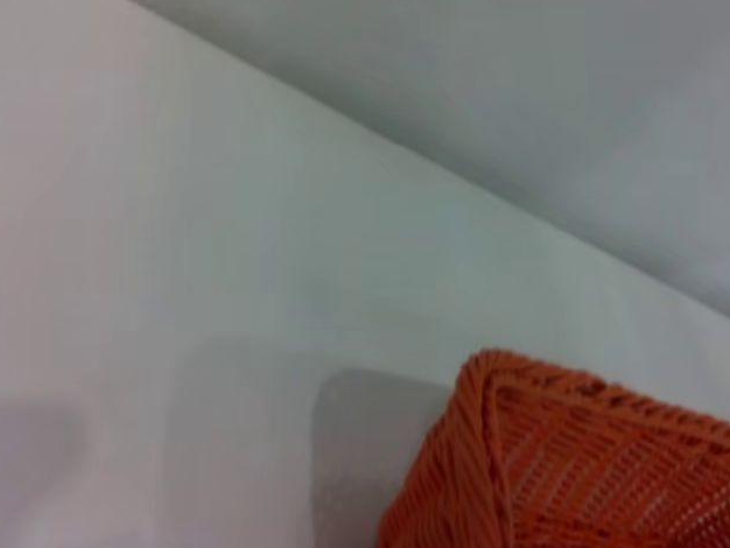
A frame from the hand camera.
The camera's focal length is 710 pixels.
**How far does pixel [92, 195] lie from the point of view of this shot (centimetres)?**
29 centimeters.

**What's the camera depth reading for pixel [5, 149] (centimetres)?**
28 centimeters.

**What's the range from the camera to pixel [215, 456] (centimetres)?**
26 centimeters.

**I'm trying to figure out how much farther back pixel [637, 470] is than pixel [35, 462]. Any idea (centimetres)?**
11 centimeters.

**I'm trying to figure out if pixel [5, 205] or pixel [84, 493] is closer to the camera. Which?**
Pixel [84, 493].

